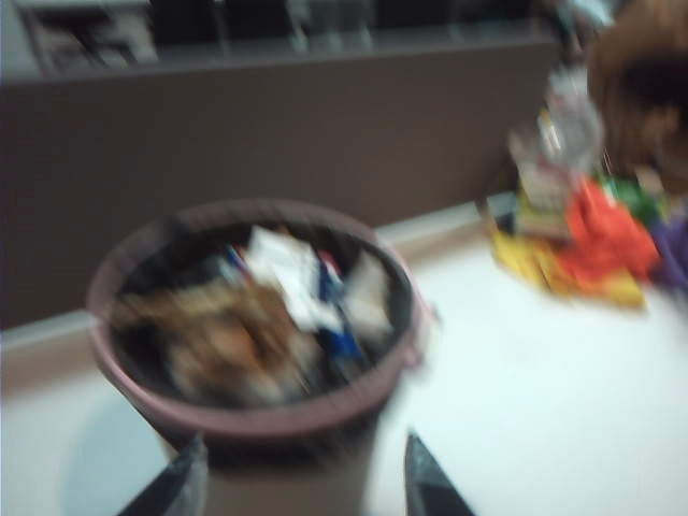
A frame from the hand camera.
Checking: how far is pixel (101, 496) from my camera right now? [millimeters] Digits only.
517
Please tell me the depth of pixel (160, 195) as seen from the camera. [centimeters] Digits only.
65.6
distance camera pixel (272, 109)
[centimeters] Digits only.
67.1
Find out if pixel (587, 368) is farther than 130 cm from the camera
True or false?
false
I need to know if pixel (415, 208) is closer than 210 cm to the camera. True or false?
true
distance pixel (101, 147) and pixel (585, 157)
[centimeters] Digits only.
79.3
